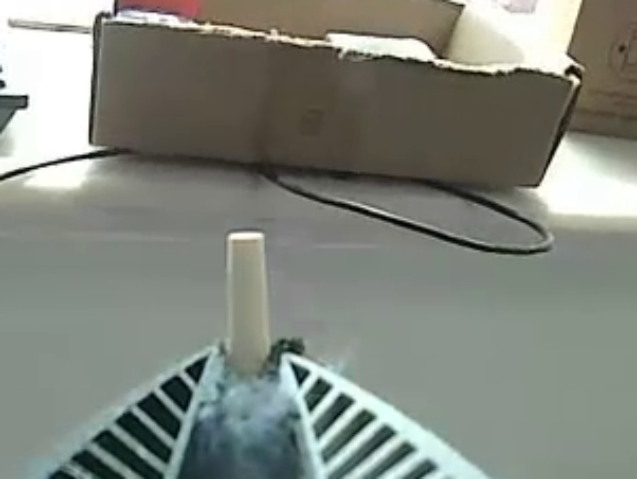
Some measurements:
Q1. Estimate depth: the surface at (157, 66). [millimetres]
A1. The camera is 347 mm from the surface at (157, 66).

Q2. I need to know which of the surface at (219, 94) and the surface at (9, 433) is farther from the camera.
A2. The surface at (9, 433) is farther.

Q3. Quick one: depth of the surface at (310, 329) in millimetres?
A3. It's 426 mm away.

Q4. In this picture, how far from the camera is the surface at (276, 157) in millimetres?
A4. Estimated at 373 mm.

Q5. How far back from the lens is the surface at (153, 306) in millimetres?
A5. It's 403 mm away.

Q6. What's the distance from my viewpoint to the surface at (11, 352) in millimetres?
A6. It's 399 mm away.

